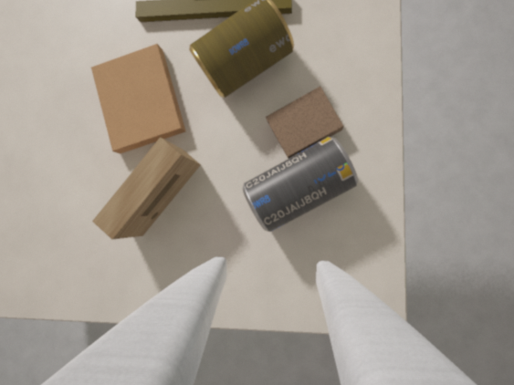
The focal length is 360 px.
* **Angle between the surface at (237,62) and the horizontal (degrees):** 43°
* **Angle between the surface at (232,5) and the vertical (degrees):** 89°
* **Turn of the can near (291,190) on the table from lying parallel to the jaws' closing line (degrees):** 30°
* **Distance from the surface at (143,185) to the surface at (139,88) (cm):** 15 cm
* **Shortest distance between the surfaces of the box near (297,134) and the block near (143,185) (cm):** 10 cm
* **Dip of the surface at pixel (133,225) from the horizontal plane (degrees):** 90°
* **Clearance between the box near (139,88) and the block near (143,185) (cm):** 2 cm
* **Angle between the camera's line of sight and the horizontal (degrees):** 81°
